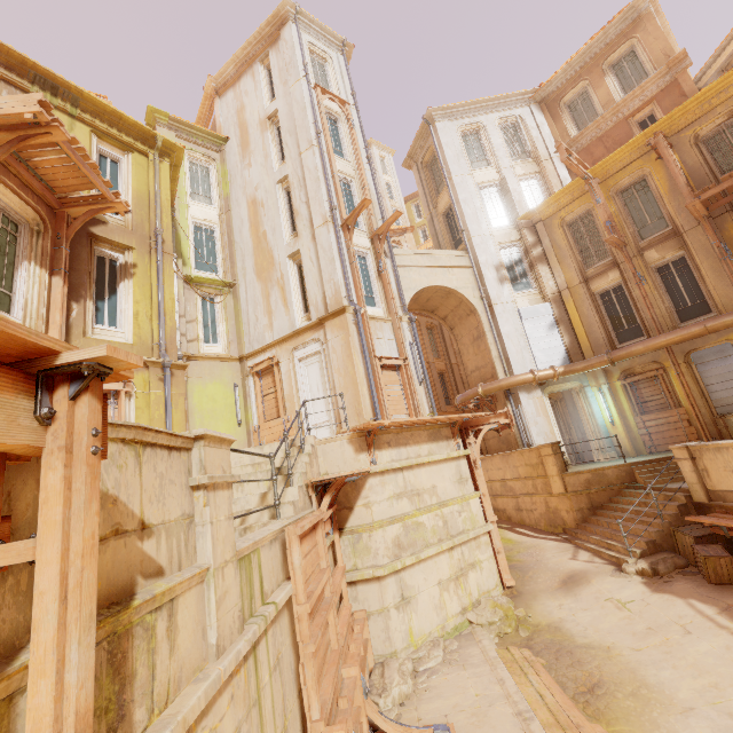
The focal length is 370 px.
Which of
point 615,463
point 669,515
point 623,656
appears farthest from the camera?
point 615,463

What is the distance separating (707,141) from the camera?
1400 cm

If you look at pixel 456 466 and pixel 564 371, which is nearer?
pixel 456 466

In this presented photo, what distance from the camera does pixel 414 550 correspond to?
8.91 meters

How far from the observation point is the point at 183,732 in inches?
81.1

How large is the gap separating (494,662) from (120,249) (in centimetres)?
1433

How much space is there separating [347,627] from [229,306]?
13636mm

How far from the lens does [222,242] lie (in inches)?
693

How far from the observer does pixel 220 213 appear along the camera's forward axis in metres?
18.1

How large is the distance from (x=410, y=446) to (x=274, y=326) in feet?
26.8

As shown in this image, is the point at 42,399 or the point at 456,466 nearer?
the point at 42,399

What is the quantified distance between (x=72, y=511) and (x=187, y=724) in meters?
1.80

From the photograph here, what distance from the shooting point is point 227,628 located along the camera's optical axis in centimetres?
292

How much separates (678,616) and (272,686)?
8.76 metres

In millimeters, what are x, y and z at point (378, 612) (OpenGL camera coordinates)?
(263, -5368, -8008)

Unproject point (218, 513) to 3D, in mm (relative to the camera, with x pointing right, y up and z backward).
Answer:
(-1273, -1263, -3145)

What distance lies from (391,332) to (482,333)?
5.57 m

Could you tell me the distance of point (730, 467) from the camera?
28.9 feet

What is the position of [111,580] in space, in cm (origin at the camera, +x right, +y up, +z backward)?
(-139, -117, -200)

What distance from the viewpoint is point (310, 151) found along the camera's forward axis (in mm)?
15383

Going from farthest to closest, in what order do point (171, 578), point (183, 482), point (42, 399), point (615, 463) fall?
point (615, 463), point (183, 482), point (171, 578), point (42, 399)

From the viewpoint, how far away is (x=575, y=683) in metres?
6.66
